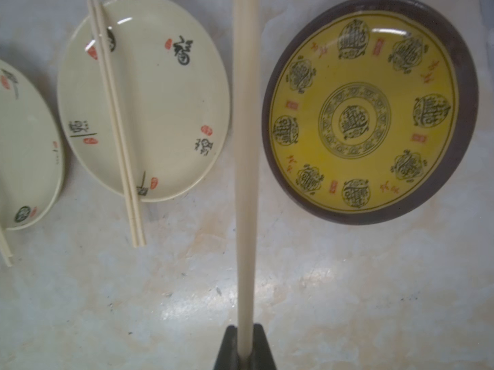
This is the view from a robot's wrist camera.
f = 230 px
(1) Tell me if the yellow plate would slide into a 0.3 m opening without touching the sides.
Solution: yes
